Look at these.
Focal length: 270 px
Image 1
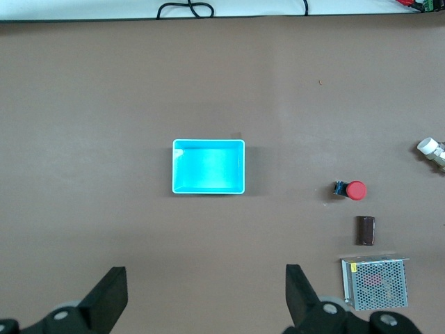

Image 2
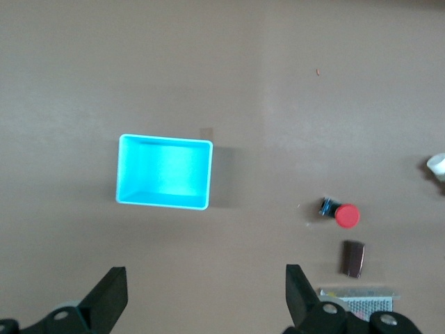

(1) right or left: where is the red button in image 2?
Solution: right
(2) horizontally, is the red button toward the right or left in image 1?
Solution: right
